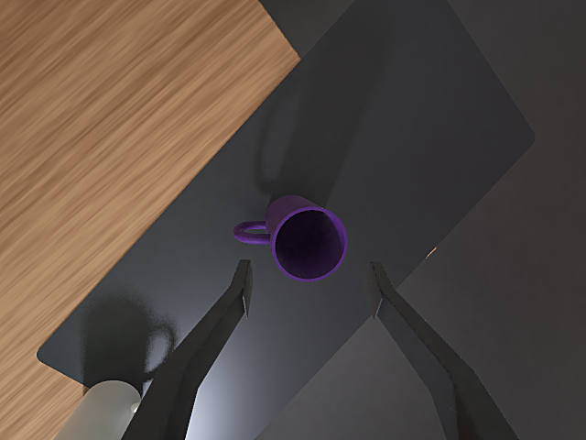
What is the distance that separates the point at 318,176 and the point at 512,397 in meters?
2.165

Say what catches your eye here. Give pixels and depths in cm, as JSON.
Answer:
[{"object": "mug", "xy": [299, 237], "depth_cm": 35.1}]

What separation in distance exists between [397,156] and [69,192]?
0.407 metres

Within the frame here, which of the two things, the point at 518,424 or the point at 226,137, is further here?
the point at 518,424

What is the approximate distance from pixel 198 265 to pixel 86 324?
15.5cm

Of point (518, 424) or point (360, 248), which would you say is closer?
point (360, 248)

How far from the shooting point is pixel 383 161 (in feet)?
1.165

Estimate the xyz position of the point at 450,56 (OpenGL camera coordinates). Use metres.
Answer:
(0.207, 0.214, -0.344)

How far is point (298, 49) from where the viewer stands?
1047 mm

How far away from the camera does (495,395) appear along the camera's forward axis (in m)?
1.592

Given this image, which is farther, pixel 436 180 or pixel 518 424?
pixel 518 424

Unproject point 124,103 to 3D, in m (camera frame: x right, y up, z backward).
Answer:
(-0.188, 0.131, -0.294)

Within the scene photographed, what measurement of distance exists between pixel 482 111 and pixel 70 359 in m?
0.641

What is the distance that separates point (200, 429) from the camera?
0.385 metres

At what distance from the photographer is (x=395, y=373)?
1432 millimetres

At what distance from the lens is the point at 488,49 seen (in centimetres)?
117.9

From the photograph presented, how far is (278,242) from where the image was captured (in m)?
0.348

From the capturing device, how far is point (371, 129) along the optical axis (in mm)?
344
